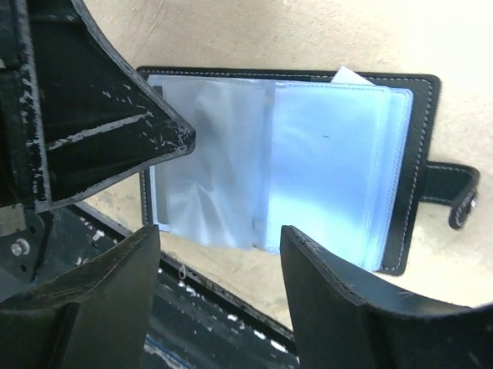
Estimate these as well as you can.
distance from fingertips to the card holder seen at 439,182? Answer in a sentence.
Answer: The separation between the fingertips and the card holder seen at 439,182 measures 111 mm.
